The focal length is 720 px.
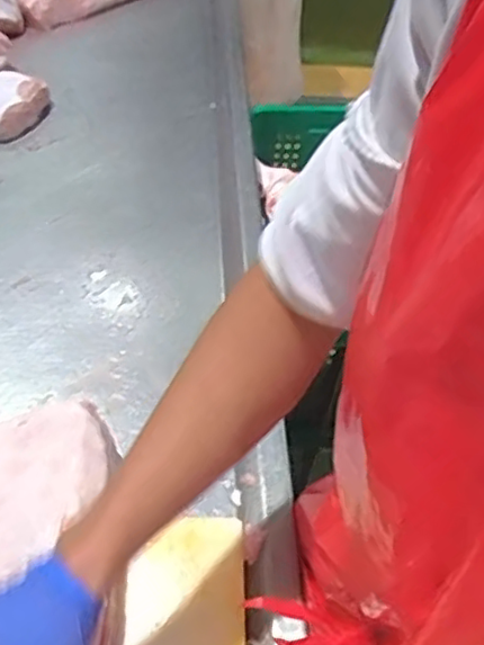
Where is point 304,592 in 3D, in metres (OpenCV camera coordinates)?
(0.050, 0.223, 0.582)

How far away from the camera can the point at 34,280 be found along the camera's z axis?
87.8cm

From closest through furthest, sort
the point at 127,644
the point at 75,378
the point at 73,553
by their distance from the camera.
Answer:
the point at 73,553 → the point at 127,644 → the point at 75,378

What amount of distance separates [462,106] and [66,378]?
588mm

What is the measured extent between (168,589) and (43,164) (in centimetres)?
70.2

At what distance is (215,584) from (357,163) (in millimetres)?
376

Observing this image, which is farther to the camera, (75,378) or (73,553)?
(75,378)

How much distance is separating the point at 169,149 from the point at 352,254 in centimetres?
75.9

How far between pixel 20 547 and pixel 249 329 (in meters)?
0.253

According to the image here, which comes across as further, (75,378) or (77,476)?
(75,378)

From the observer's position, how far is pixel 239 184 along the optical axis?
101.3 centimetres

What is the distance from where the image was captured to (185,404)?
0.460 metres

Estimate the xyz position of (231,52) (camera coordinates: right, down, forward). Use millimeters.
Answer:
(-24, -472, 1297)

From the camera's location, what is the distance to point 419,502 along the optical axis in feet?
1.037

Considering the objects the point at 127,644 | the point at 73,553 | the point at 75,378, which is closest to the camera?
the point at 73,553

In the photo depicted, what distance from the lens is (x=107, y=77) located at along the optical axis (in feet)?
4.056

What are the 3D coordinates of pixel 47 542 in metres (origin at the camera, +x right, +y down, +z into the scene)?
(-0.153, 0.172, 0.538)

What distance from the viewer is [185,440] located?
17.80 inches

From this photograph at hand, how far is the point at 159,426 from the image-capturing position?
0.461 meters

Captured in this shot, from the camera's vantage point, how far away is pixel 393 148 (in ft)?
1.214

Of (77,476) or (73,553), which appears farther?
(77,476)

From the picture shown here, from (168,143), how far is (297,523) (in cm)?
69.9

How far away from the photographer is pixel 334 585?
1.650 ft
